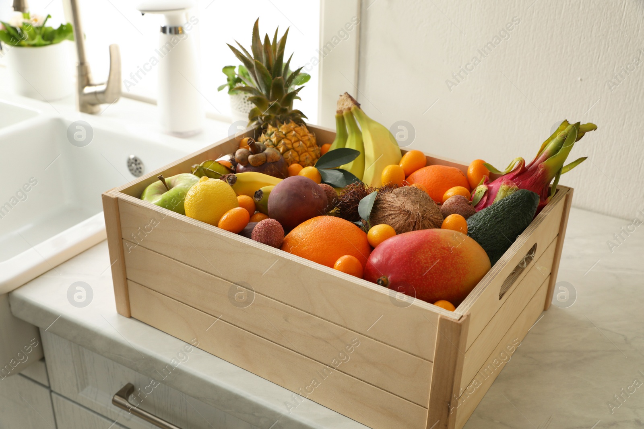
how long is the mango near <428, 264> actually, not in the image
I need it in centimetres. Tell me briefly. around 11.9 centimetres
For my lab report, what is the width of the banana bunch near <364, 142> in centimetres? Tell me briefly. Just about 7.6 centimetres.
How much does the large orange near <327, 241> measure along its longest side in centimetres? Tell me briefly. Approximately 8.6 centimetres.
